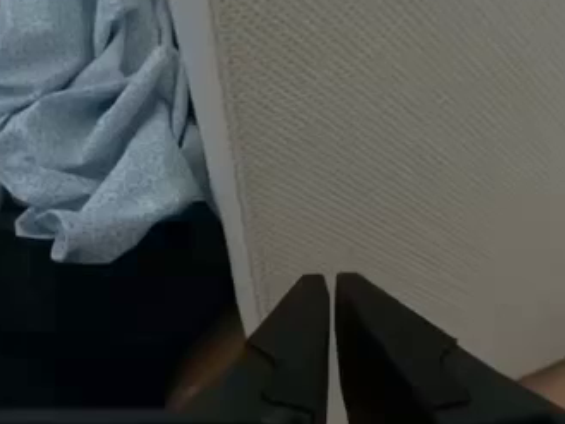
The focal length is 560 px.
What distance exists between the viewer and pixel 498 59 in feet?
0.424

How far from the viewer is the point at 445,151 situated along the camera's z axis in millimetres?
138

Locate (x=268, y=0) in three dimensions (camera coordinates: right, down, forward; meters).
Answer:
(-0.003, -0.039, 0.102)

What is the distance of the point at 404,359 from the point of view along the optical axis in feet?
0.235

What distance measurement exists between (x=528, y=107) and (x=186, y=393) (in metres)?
0.174

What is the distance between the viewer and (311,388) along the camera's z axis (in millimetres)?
64

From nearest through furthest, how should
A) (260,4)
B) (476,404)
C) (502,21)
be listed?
(476,404), (260,4), (502,21)

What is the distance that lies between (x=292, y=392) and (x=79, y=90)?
26.8 centimetres

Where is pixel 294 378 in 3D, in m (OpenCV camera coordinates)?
(0.001, 0.020, 0.066)

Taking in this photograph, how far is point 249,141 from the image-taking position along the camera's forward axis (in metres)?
0.116

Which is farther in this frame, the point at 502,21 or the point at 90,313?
the point at 90,313

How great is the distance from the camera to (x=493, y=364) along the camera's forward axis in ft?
0.657

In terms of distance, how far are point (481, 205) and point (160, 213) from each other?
0.487ft

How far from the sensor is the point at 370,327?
83 mm

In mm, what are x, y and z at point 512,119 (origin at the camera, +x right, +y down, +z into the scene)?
(58, -24, 141)

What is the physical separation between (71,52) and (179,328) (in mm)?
176

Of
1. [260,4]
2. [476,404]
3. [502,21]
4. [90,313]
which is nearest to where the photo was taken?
[476,404]

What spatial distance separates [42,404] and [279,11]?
172 millimetres

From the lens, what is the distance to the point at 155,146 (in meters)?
0.281

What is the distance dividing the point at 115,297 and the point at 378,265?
132mm

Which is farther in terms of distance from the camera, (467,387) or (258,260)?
(258,260)

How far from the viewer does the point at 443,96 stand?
0.129 metres

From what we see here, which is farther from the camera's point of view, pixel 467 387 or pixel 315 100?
pixel 315 100
